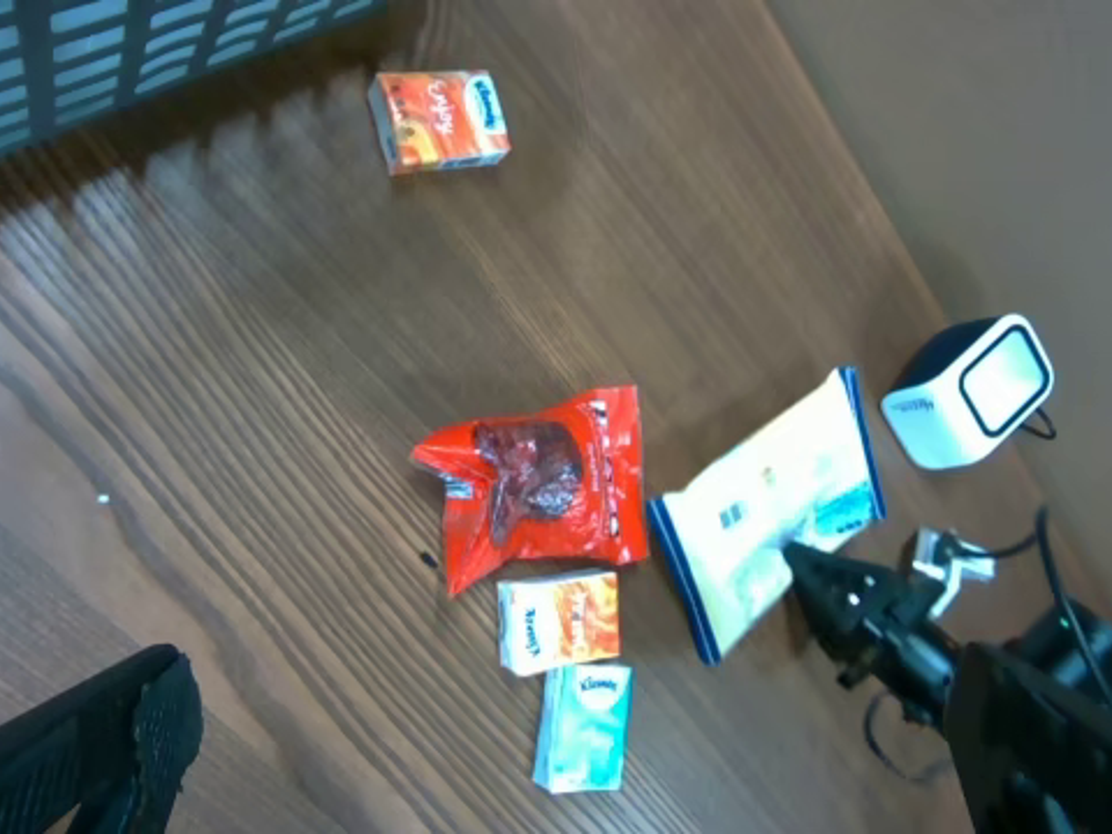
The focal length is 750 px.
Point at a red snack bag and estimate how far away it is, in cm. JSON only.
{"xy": [543, 471], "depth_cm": 42.6}
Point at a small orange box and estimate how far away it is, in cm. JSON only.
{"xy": [436, 107], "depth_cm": 43.6}
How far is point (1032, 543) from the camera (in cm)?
75.8
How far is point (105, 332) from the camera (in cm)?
36.3
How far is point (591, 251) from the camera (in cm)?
51.5
